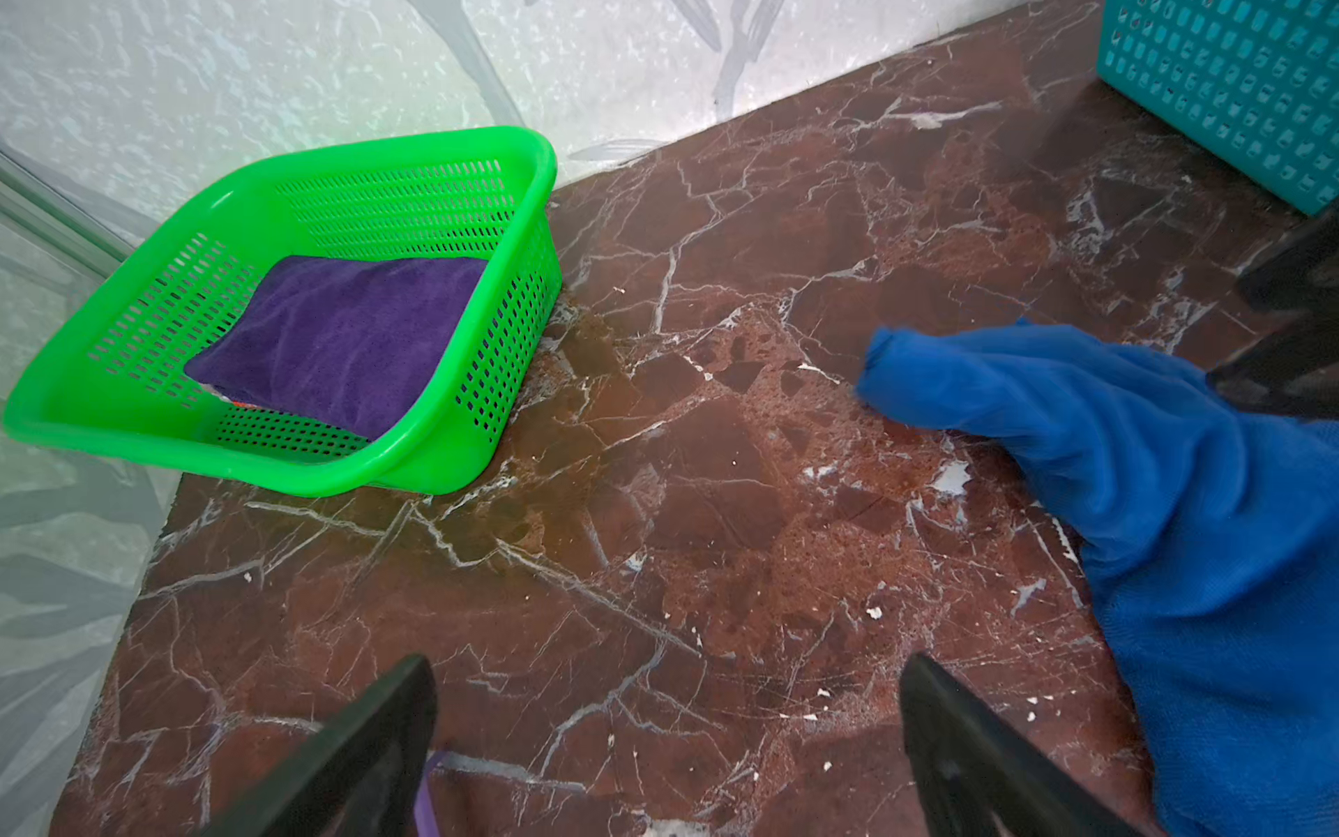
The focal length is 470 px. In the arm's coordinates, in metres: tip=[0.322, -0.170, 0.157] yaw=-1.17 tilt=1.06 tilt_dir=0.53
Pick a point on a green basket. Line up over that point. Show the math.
Green basket: pixel (439, 196)
Where the gripper would land: (735, 721)
Error right in the image ≈ -0.204 m
Error up in the image ≈ 0.344 m
Image right, in the arm's axes = (cos(yaw), sin(yaw)) = (cos(-1.17), sin(-1.17)) = (0.390, -0.921)
Image up, in the arm's axes = (-sin(yaw), cos(yaw)) = (0.921, 0.390)
Move = error right × image right + error up × image up = -0.204 × (0.390, -0.921) + 0.344 × (0.921, 0.390) = (0.237, 0.322) m
New position = tip + move = (0.322, -0.170) + (0.237, 0.322) = (0.559, 0.152) m
Distance to move = √(0.237² + 0.322²) = 0.400 m
Already lined up (within 0.02 m)? 0.400 ≥ 0.02, so no
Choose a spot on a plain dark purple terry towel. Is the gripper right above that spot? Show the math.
Plain dark purple terry towel: pixel (337, 341)
Where the gripper would land: (735, 721)
Error right in the image ≈ -0.281 m
Error up in the image ≈ 0.236 m
Image right, in the arm's axes = (cos(yaw), sin(yaw)) = (cos(-1.17), sin(-1.17)) = (0.390, -0.921)
Image up, in the arm's axes = (-sin(yaw), cos(yaw)) = (0.921, 0.390)
Move = error right × image right + error up × image up = -0.281 × (0.390, -0.921) + 0.236 × (0.921, 0.390) = (0.108, 0.351) m
New position = tip + move = (0.322, -0.170) + (0.108, 0.351) = (0.430, 0.181) m
Distance to move = √(0.108² + 0.351²) = 0.367 m
Lined up (within 0.02 m)? 0.367 ≥ 0.02, so no
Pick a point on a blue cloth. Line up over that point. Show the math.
Blue cloth: pixel (1197, 492)
Where the gripper would land: (735, 721)
Error right in the image ≈ 0.181 m
Error up in the image ≈ 0.062 m
Image right, in the arm's axes = (cos(yaw), sin(yaw)) = (cos(-1.17), sin(-1.17)) = (0.390, -0.921)
Image up, in the arm's axes = (-sin(yaw), cos(yaw)) = (0.921, 0.390)
Move = error right × image right + error up × image up = 0.181 × (0.390, -0.921) + 0.062 × (0.921, 0.390) = (0.128, -0.143) m
New position = tip + move = (0.322, -0.170) + (0.128, -0.143) = (0.450, -0.313) m
Distance to move = √(0.128² + (-0.143)²) = 0.192 m
Already lined up (within 0.02 m)? 0.192 ≥ 0.02, so no
